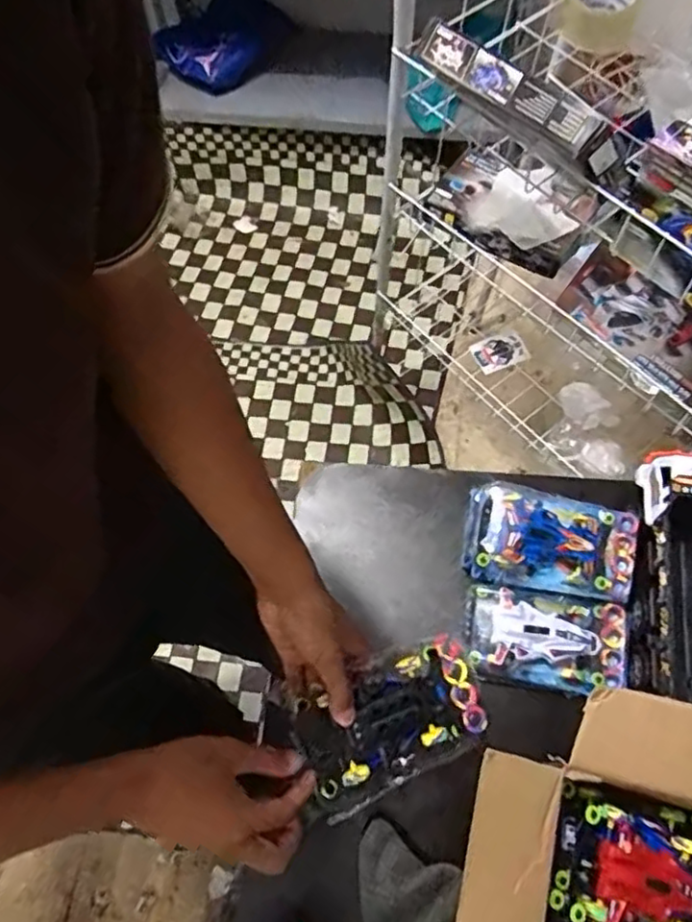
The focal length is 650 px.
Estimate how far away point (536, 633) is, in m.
0.679
